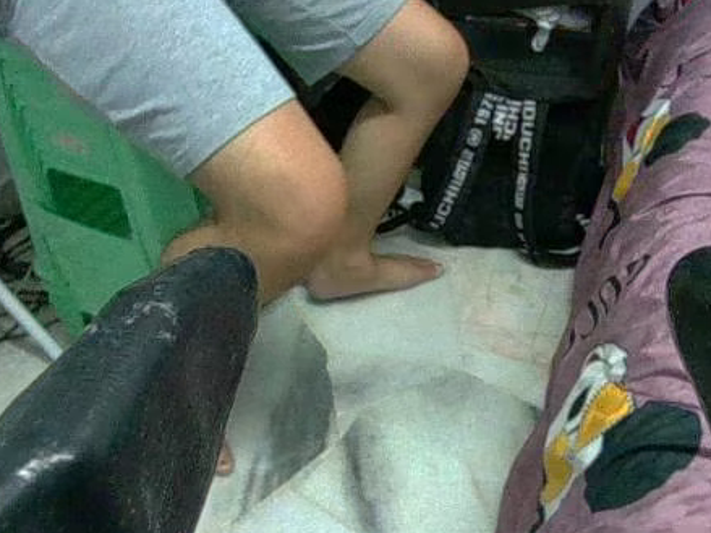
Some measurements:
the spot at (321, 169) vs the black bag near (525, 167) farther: the black bag near (525, 167)
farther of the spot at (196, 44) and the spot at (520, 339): the spot at (520, 339)
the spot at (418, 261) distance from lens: 118.7cm
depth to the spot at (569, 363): 71.3cm
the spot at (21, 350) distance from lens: 114.4cm
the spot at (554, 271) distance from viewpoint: 118.4cm
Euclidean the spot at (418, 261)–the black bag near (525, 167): 25.4cm
